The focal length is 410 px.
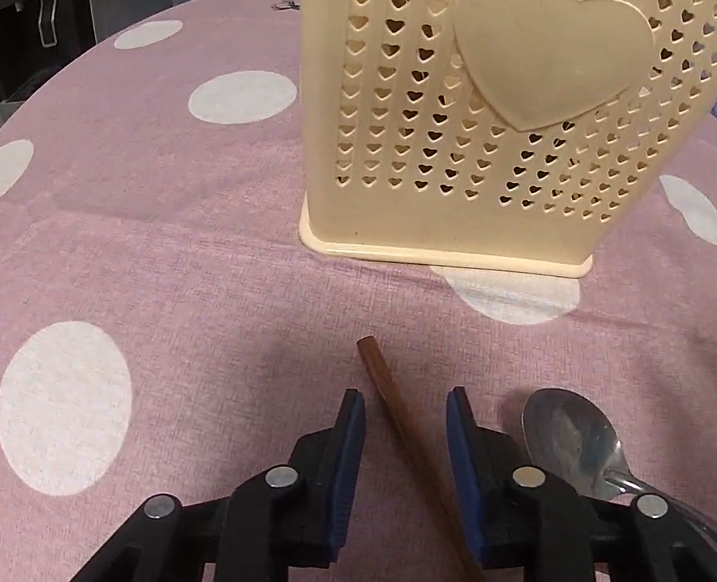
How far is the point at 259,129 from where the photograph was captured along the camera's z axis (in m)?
0.210

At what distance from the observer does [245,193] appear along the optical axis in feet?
0.594

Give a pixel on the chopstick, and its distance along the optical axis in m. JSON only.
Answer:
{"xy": [399, 416], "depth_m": 0.129}

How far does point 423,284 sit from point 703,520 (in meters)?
0.161

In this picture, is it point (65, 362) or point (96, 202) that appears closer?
point (65, 362)

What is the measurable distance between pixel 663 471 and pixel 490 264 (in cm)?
11.5

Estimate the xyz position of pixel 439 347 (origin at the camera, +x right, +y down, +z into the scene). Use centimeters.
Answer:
(2.9, 2.0, 14.5)

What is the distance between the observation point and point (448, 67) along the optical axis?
9.4 cm

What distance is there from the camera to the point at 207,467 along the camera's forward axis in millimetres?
116

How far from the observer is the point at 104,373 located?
0.129 metres

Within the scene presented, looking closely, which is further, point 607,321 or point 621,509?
point 607,321

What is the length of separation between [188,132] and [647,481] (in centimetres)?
27.9

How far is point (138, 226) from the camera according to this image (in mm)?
167

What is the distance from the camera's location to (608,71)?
85 millimetres

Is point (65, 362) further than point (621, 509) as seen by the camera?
Yes

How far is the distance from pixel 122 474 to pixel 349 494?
8.1 cm

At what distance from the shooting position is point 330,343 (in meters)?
0.143

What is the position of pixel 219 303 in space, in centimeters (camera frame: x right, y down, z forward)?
(-5.3, 0.5, 14.9)
